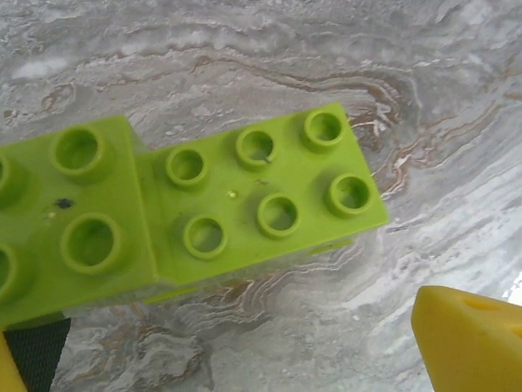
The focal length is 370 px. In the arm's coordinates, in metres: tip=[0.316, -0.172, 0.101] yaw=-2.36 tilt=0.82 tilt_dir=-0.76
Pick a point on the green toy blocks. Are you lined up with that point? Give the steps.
Green toy blocks: at (163, 210)
Where the gripper would land, going straight down: (243, 309)
Gap right in the image: about -0.014 m
Gap up in the image: about 0.018 m
Image right, in the arm's axes = (cos(yaw), sin(yaw)) = (cos(-2.36), sin(-2.36)) = (-0.710, -0.704)
Image up, in the arm's axes = (-sin(yaw), cos(yaw)) = (0.704, -0.710)
Move = gap right * image right + gap up * image up = -0.014 * (-0.710, -0.704) + 0.018 * (0.704, -0.710) = (0.023, -0.003) m
Goal = tip + move = (0.316, -0.172) + (0.023, -0.003) = (0.339, -0.175) m
Length of the move = sqrt(0.023^2 + (-0.003)^2) = 0.023 m
Lined up (within 0.02 m)? 0.023 >= 0.02, so no
